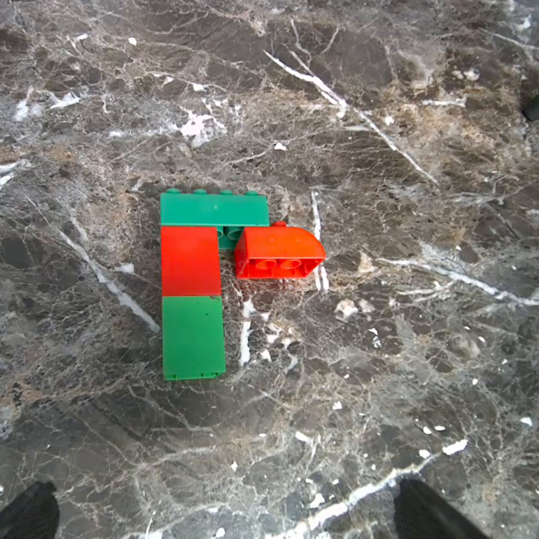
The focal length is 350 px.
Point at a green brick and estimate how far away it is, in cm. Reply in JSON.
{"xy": [193, 315], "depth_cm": 18.2}
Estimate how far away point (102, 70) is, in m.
0.255
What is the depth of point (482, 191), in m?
0.280
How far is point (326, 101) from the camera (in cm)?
28.0
